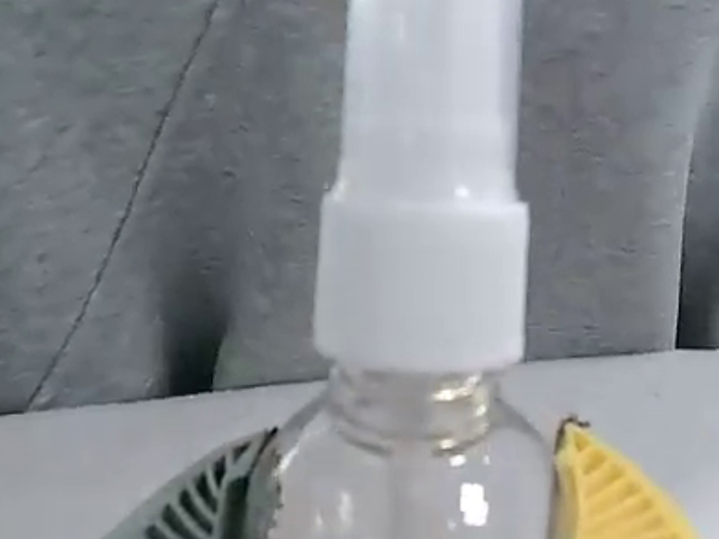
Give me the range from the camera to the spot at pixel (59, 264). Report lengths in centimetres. 37 cm.
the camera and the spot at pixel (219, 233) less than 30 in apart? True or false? True.
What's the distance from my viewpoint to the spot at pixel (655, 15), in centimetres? 34 cm.
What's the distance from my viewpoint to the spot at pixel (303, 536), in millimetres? 93 mm.
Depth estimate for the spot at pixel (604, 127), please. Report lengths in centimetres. 36 cm.
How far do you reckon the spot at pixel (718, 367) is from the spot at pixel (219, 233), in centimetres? 27 cm.
